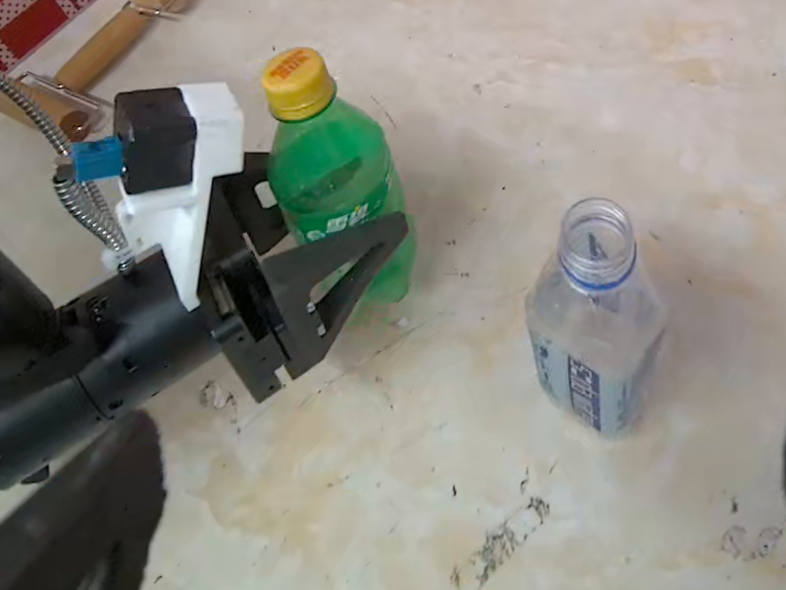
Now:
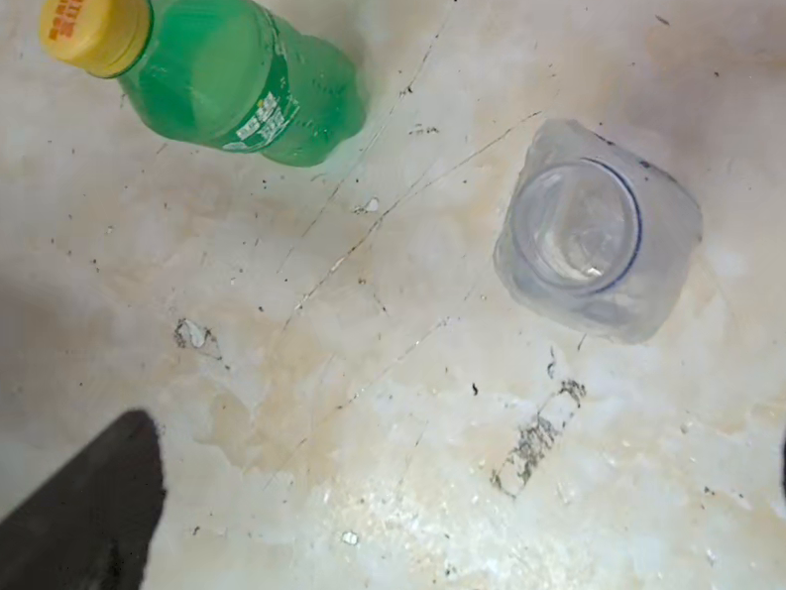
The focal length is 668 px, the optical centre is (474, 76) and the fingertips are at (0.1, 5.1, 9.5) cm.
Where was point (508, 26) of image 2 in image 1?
[539, 214]
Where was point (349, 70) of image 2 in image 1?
[412, 218]
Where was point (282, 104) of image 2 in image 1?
[370, 217]
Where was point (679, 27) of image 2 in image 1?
[666, 243]
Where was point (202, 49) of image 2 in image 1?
[342, 143]
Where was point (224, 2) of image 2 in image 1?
[363, 121]
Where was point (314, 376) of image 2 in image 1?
[314, 453]
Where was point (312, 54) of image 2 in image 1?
[399, 193]
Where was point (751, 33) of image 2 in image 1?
[717, 259]
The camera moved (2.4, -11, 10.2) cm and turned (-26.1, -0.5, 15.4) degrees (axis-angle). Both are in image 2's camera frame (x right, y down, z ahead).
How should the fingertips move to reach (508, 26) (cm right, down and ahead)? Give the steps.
Match in image 1: (539, 214)
Lens distortion: small, but non-square pixels can throw off triangulation
Estimated depth ≈ 34.4 cm
Right of the camera ≈ 1.8 cm
Down from the camera ≈ -2.4 cm
From the fingertips = (right, down, depth) − fingertips = (1.8, -2.4, 34.4) − (0.1, 5.1, 9.5) = (1.7, -7.5, 24.9) cm
Between the fingers? no
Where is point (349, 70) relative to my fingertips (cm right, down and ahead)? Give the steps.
Match in image 1: (412, 218)
Lens distortion: small, but non-square pixels can throw off triangulation
Estimated depth ≈ 34.2 cm
Right of the camera = (x − centre x) × depth / focal length = (349 − 474) × 34.2 / 668 = -6.4 cm
Down from the camera = (y − centre y) × depth / focal length = (70 − 76) × 34.2 / 668 = -0.3 cm
From the fingertips = (right, down, depth) − fingertips = (-6.4, -0.3, 34.2) − (0.1, 5.1, 9.5) = (-6.5, -5.4, 24.7) cm
Between the fingers? no
